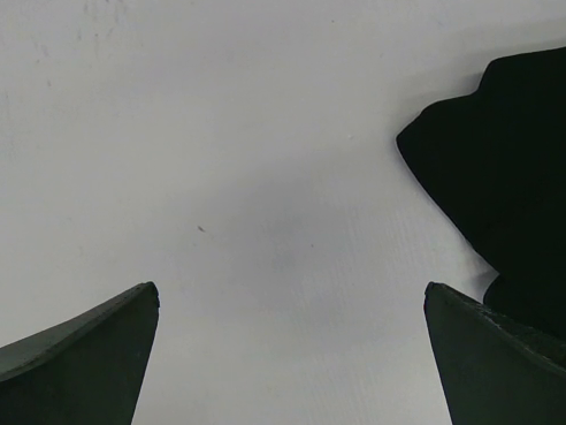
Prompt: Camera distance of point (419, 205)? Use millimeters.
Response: 308 mm

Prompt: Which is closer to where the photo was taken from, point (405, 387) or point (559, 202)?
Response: Point (559, 202)

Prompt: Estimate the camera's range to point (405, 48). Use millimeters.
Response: 312 mm

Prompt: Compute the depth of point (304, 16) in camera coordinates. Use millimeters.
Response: 331 mm

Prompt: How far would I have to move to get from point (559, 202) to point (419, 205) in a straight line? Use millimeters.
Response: 84 mm

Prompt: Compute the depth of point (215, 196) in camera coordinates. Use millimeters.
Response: 350 mm

